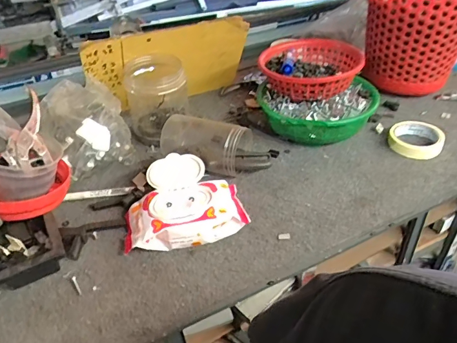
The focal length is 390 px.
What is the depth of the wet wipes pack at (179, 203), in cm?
61.2
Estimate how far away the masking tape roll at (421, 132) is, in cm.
74.9
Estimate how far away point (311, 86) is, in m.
0.72
